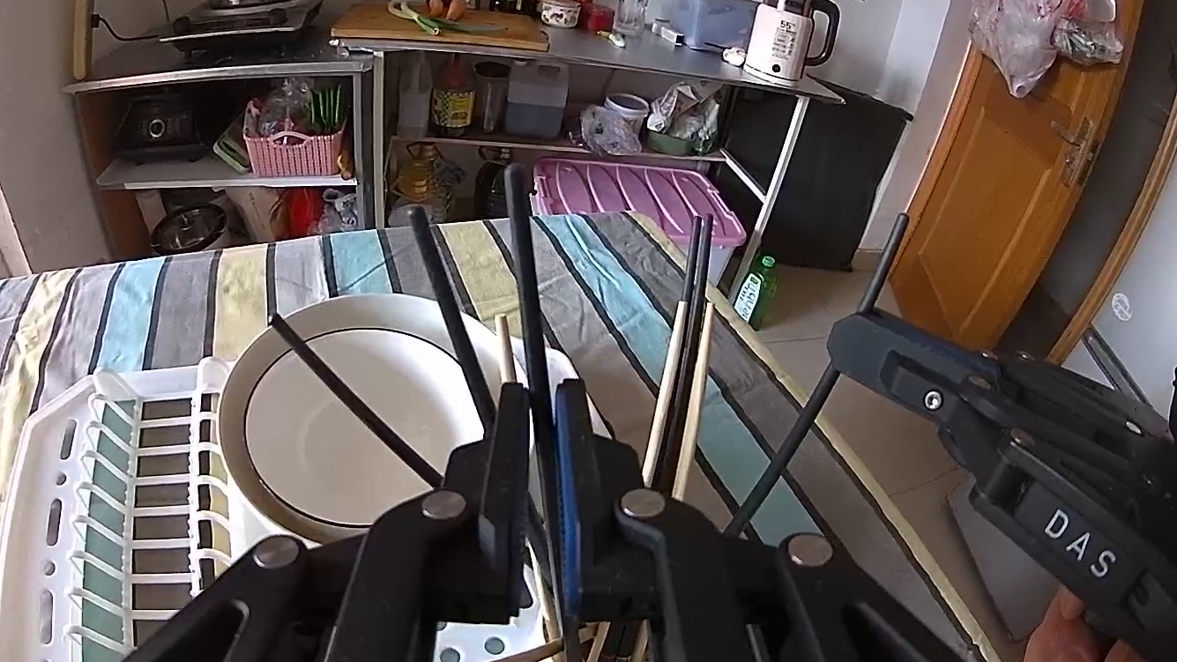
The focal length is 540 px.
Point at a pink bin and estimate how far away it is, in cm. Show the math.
Pixel: (671, 197)
Opposite edges: (541, 161), (742, 242)
Span in pixels = sqrt((742 - 541)**2 + (242 - 161)**2) = 217 px
Physical span ~ 59.3 cm
Distance = focal length * physical span / span in pixels = 540 * 59.3 / 217 = 147.6 cm
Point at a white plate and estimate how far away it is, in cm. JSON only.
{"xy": [304, 460], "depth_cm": 23.0}
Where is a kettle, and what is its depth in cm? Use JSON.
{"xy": [778, 47], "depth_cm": 111.1}
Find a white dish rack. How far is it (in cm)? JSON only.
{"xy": [93, 444], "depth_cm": 24.4}
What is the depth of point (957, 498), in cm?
96.8
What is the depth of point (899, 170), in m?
1.67
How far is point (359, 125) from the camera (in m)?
1.05
